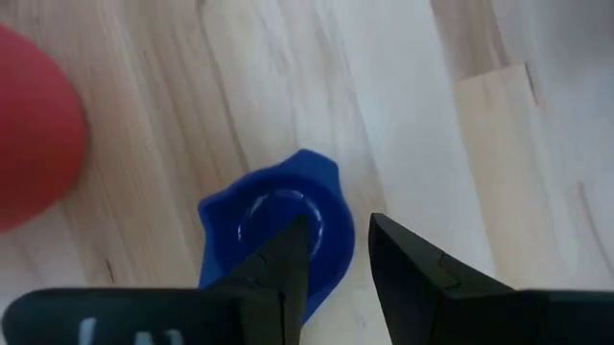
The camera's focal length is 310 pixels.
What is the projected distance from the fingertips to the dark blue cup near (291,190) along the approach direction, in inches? 0.6 inches.
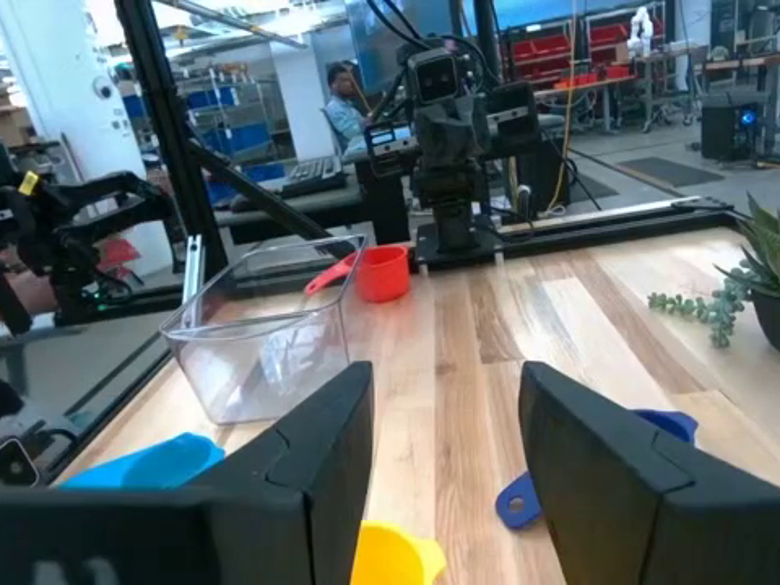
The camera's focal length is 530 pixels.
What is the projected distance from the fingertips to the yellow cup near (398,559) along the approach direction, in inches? 3.8 inches.
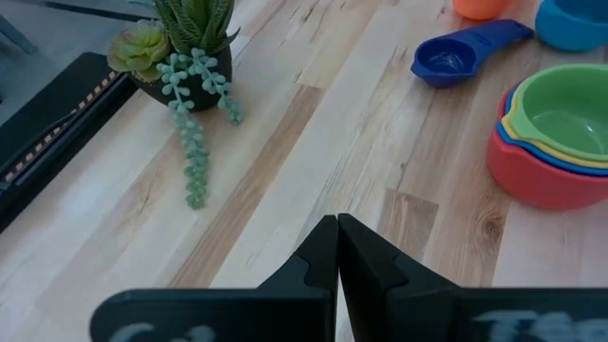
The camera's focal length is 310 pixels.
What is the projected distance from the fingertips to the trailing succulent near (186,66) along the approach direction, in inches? 7.8 inches.
